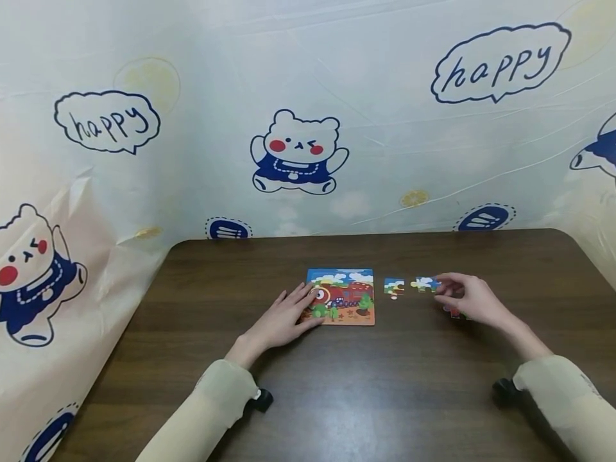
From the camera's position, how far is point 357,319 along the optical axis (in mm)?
595

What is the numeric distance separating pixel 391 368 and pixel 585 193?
578 mm

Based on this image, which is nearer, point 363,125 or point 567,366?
point 567,366

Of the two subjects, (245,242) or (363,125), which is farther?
(245,242)

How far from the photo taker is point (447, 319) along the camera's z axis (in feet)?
1.908

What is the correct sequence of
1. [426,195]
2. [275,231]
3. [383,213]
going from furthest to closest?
[275,231], [383,213], [426,195]

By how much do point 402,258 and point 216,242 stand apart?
498mm

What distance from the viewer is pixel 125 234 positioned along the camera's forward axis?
71.2 centimetres

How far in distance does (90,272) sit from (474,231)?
0.874 meters

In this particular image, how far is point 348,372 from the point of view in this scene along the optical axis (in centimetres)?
53.4

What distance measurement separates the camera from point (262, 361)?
57.4cm

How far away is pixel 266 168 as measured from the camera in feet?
2.032

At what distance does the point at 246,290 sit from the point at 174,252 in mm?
282

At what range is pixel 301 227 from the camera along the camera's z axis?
0.781m

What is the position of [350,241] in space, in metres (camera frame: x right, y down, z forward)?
(0.115, 0.032, 0.792)

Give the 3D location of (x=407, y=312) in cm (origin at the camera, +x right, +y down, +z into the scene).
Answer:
(20.3, 18.4, 60.0)

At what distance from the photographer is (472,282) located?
50.5 centimetres

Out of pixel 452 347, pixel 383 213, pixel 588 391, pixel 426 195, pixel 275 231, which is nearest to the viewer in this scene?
pixel 588 391

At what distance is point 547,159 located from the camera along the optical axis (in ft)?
1.841

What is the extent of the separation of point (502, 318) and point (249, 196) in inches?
21.72

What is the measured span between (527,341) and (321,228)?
1.622ft

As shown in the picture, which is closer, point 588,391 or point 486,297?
point 588,391

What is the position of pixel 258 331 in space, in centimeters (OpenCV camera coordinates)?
(-8.5, 19.4, 53.1)
